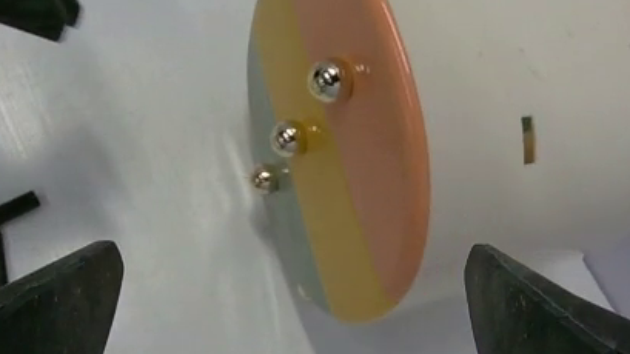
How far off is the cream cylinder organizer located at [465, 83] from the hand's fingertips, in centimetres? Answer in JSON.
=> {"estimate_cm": 15.4}
